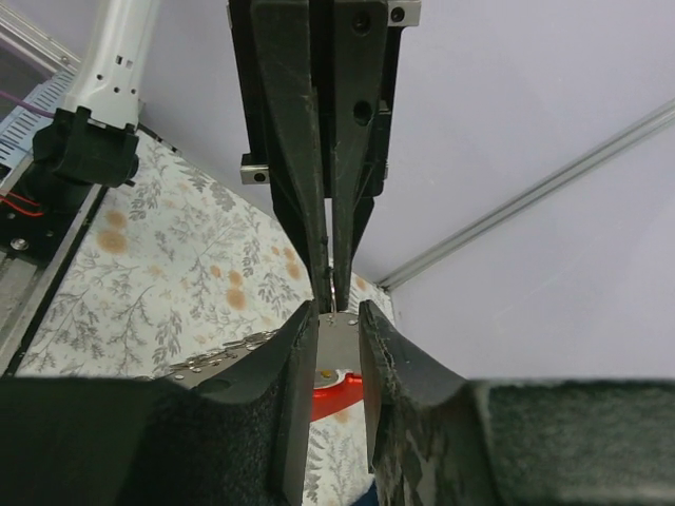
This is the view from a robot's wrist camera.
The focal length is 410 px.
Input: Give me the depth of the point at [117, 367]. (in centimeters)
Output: Close to 46.8 cm.
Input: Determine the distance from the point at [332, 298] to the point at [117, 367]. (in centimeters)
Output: approx 40.3 cm
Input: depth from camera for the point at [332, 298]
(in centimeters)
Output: 17.3 cm or so.
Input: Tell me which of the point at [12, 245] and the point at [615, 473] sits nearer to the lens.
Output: The point at [615, 473] is the nearer one.
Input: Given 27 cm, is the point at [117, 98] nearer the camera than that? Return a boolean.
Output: false
